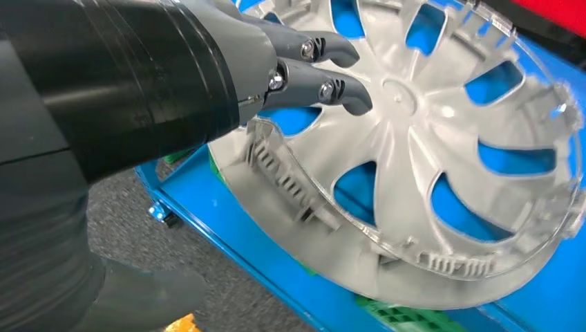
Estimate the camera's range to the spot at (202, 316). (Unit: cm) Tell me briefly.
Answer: Close to 95.2 centimeters.
